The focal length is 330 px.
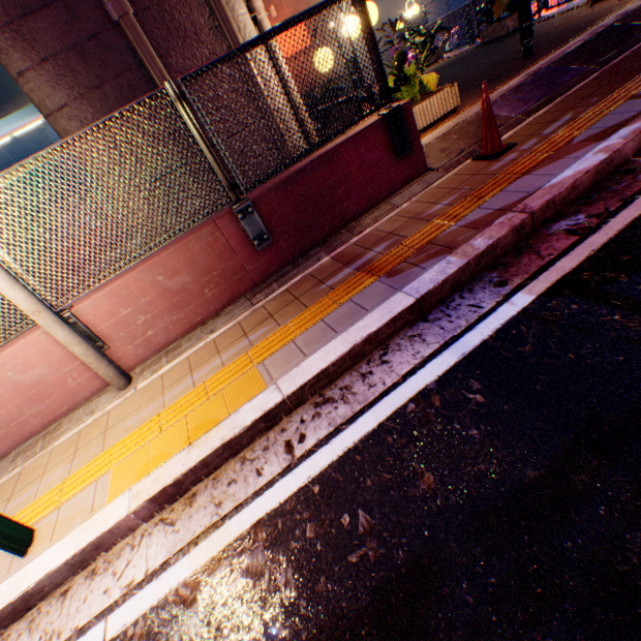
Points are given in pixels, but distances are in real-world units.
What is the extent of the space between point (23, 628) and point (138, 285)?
2.95m

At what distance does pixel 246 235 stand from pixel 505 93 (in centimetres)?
501

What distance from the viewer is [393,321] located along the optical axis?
2.80 meters

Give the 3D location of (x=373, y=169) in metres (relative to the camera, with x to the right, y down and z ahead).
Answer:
(0.72, -2.05, 4.50)

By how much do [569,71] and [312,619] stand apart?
7.73 metres

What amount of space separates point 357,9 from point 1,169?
4629cm

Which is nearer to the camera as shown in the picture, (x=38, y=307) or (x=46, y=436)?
(x=38, y=307)

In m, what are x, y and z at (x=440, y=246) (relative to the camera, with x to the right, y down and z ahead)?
(1.19, -0.73, 3.28)

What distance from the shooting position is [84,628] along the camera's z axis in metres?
2.10

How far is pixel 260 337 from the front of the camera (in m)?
3.46

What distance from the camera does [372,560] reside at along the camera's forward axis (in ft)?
5.57

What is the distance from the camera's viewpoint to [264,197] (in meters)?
4.03

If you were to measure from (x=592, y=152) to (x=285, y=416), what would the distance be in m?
3.99

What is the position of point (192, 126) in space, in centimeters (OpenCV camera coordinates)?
(-133, -201, 345)

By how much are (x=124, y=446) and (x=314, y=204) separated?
11.3 ft

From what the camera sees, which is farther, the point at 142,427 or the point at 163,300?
the point at 163,300

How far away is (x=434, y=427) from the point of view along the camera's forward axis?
6.90ft

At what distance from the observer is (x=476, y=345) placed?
245 cm

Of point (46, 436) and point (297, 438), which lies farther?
point (46, 436)

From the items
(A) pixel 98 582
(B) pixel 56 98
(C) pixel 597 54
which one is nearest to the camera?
(A) pixel 98 582

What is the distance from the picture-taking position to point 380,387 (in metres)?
2.53

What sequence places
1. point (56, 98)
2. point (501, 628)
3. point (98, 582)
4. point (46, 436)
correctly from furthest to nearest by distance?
point (56, 98), point (46, 436), point (98, 582), point (501, 628)

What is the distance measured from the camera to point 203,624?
181 centimetres
